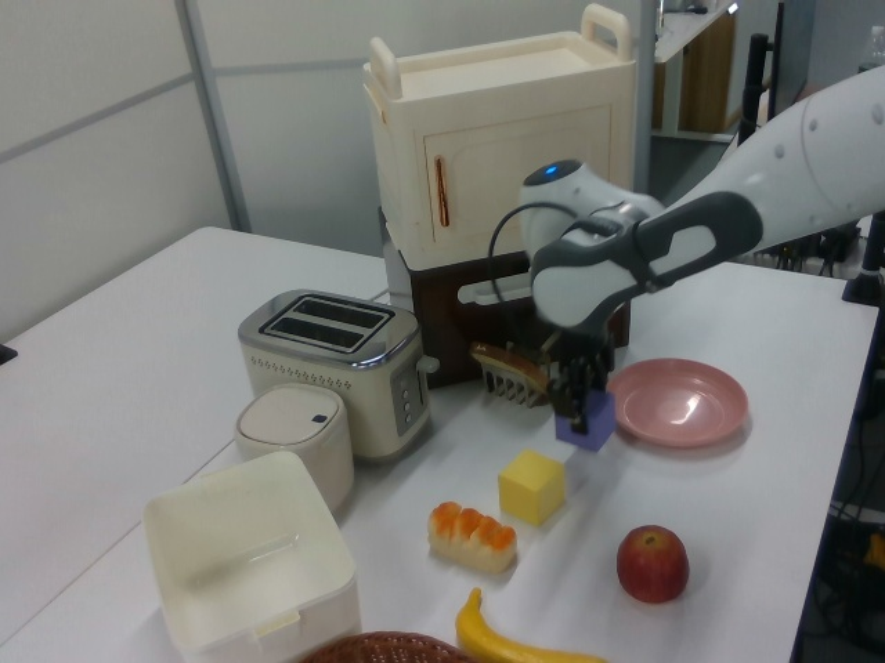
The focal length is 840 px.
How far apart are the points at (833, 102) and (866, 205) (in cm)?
8.4
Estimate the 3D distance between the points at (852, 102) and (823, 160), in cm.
4.6
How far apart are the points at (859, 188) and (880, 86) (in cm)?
7.5
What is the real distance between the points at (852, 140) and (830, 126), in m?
0.022
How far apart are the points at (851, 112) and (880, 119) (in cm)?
2.4
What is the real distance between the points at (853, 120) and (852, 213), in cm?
7.9
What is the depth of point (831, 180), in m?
0.654
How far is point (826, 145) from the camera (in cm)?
64.8
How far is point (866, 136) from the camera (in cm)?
62.4
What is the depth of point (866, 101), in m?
0.625
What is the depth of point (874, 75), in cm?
63.4
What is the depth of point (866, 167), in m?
0.632
